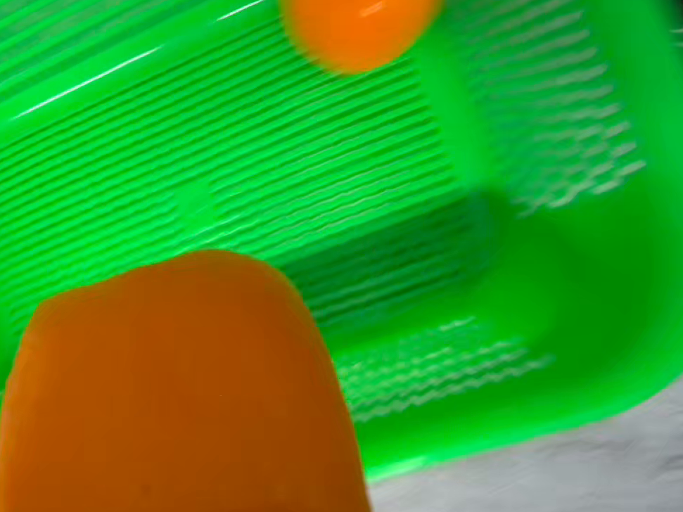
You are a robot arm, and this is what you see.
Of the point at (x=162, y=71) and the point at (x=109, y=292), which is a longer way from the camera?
The point at (x=162, y=71).
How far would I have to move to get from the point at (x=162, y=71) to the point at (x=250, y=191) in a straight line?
0.091 meters.
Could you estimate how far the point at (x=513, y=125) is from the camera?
0.267 meters.
